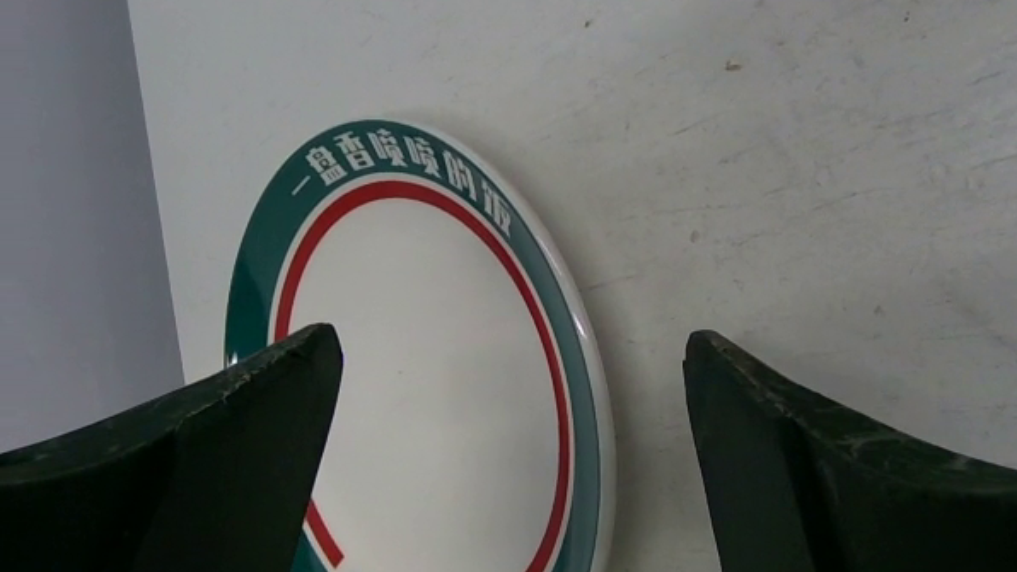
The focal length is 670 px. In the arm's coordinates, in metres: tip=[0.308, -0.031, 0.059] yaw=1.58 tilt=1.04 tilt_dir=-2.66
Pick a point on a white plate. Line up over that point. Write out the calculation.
White plate: pixel (456, 538)
Spot straight below the gripper: (576, 333)
Error right in the picture ≈ -0.067 m
Error up in the picture ≈ -0.077 m
Picture right, in the arm's axes = (cos(yaw), sin(yaw)) = (cos(1.58), sin(1.58)) = (-0.009, 1.000)
Picture up, in the arm's axes = (-sin(yaw), cos(yaw)) = (-1.000, -0.009)
Move = error right × picture right + error up × picture up = -0.067 × (-0.009, 1.000) + (-0.077) × (-1.000, -0.009) = (0.078, -0.066) m
Goal = tip + move = (0.308, -0.031) + (0.078, -0.066) = (0.386, -0.097) m
Length of the move = √(0.078² + (-0.066)²) = 0.102 m
Lined up to begin with (within 0.02 m)? 0.102 ≥ 0.02, so no
